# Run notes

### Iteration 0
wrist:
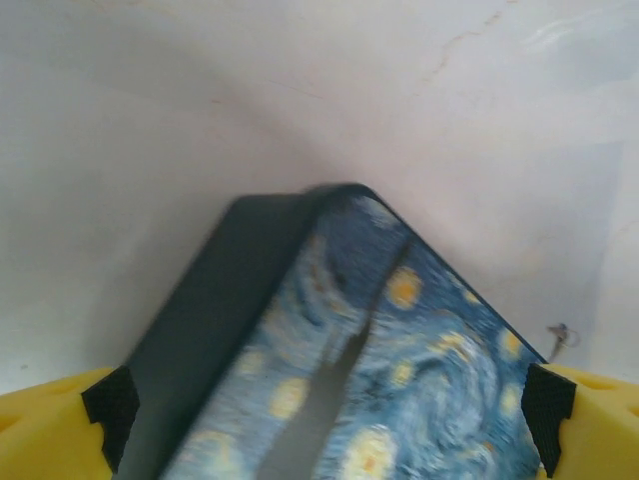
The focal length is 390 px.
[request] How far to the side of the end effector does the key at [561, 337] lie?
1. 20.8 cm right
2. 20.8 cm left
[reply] 1

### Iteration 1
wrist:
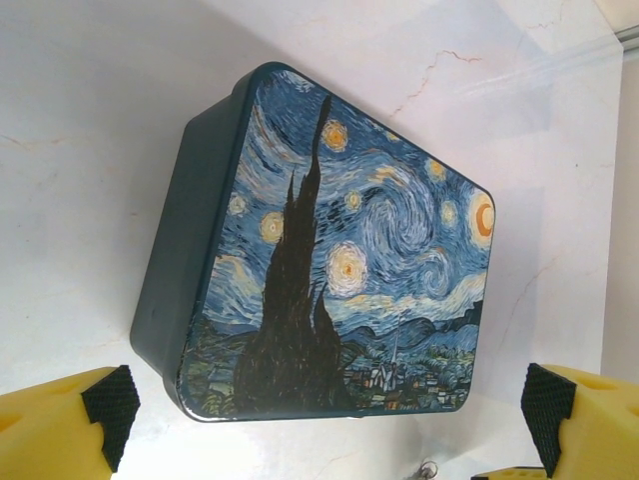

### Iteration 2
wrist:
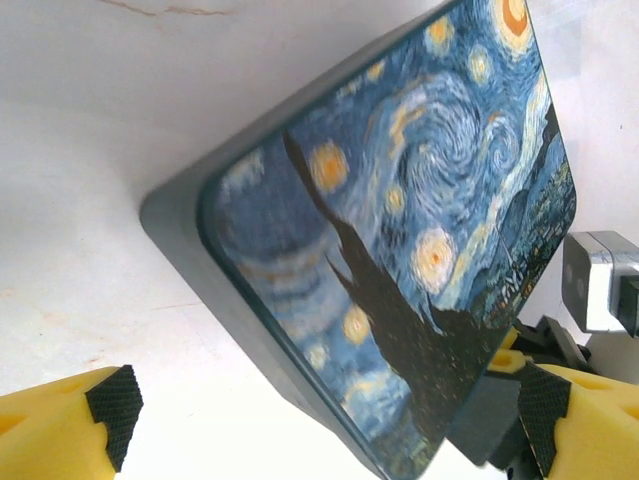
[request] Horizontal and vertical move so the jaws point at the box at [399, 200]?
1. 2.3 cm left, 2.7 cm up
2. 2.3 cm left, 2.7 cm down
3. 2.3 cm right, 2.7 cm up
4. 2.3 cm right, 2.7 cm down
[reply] 3
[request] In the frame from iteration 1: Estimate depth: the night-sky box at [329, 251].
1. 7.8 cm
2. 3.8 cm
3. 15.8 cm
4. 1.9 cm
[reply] 3

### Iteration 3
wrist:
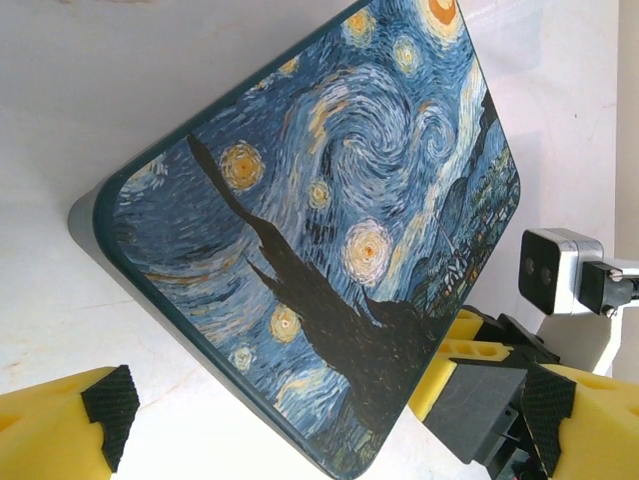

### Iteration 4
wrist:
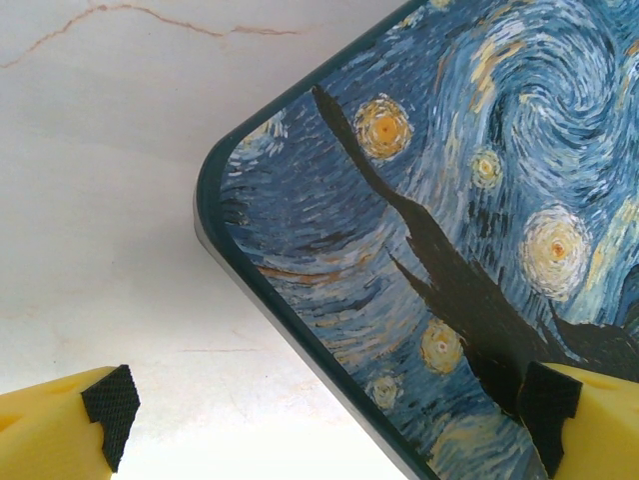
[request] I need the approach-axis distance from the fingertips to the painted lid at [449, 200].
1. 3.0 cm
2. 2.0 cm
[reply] 1

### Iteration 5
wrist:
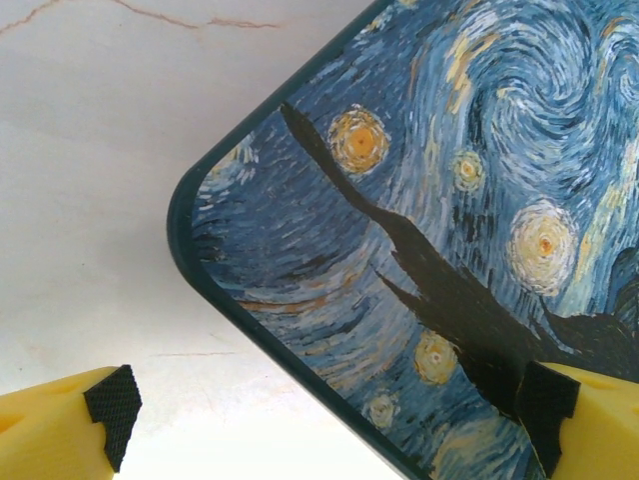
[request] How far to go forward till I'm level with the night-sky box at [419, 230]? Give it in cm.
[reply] 2.5 cm
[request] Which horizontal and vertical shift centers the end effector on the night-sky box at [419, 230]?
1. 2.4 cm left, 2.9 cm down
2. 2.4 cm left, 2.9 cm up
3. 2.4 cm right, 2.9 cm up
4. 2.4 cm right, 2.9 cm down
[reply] 3
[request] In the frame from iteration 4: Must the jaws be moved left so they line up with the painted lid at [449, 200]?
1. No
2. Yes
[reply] 1
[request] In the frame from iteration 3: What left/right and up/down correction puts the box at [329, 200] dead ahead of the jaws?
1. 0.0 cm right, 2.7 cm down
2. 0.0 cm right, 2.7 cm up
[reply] 2
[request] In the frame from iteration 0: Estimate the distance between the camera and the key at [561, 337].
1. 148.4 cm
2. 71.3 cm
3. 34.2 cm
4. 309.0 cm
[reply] 3
